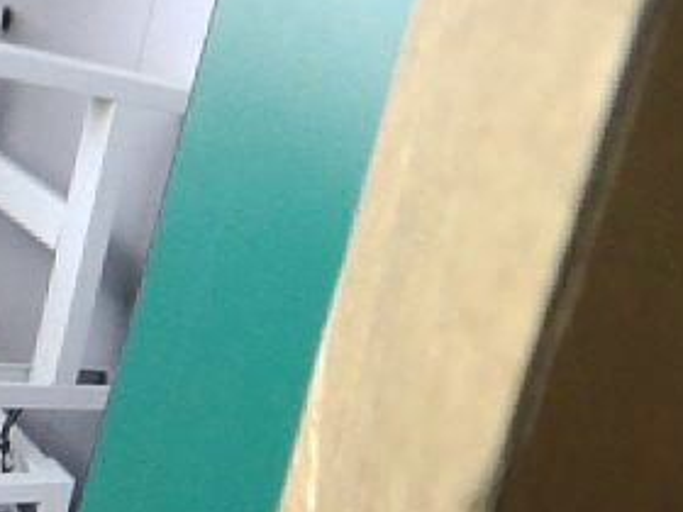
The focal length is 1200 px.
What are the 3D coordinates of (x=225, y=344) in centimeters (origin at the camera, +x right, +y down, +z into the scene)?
(-5.0, 3.9, 51.8)

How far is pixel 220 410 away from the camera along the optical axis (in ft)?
1.69

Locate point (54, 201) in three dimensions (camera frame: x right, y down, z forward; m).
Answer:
(-0.613, -0.117, 2.596)

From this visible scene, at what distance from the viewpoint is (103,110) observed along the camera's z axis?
7.893ft

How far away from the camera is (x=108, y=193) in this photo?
95.56 inches

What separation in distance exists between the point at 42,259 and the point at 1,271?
265 millimetres

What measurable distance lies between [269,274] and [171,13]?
2.05 metres

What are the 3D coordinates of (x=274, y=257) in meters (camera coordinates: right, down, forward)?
(-0.027, 0.001, 0.493)

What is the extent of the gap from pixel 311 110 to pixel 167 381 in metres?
0.15

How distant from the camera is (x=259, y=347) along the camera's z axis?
1.627 feet

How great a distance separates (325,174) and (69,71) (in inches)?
74.35

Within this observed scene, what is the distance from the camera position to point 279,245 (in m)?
0.49

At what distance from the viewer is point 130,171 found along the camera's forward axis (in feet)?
8.35

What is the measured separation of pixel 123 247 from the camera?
2.56 meters

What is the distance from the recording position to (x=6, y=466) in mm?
2721

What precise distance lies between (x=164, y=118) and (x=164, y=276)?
1.95 m

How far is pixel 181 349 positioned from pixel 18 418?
241.0cm

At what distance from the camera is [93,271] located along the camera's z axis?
2.48 metres
